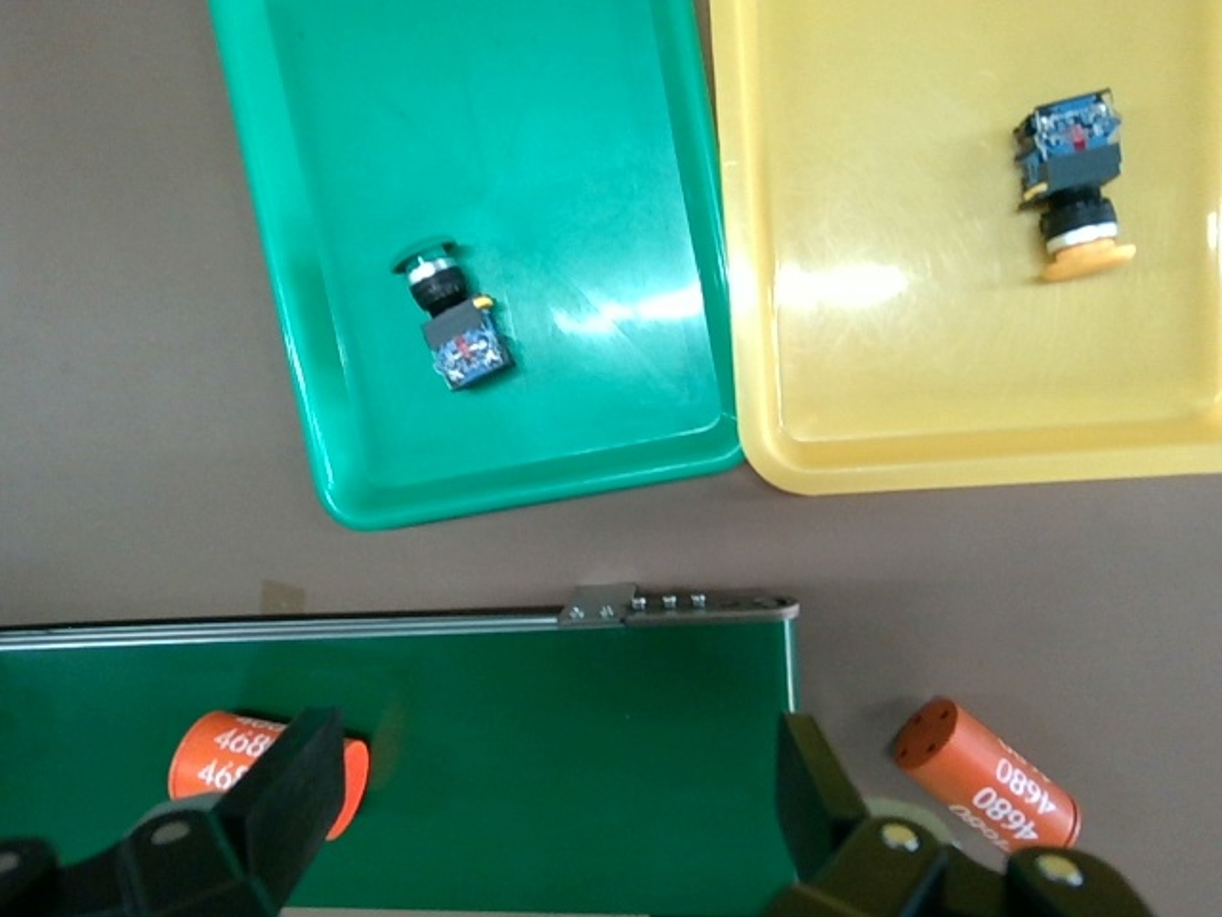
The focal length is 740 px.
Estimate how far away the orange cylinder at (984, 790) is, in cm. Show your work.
True size ≈ 4.3 cm
Edges: (962, 818), (1015, 752)
Apparent size = √((1015 - 962)² + (818 - 752)²) = 85 px
Distance = focal length × true size / apparent size = 740 × 4.3 / 85 = 37.4 cm
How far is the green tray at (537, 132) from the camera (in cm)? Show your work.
True size ≈ 24.5 cm
Edges: (270, 269), (716, 192)
Apparent size = √((716 - 270)² + (269 - 192)²) = 453 px
Distance = focal length × true size / apparent size = 740 × 24.5 / 453 = 40.0 cm
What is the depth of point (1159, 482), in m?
0.374
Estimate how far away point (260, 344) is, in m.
0.439
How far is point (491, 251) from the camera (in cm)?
41.2
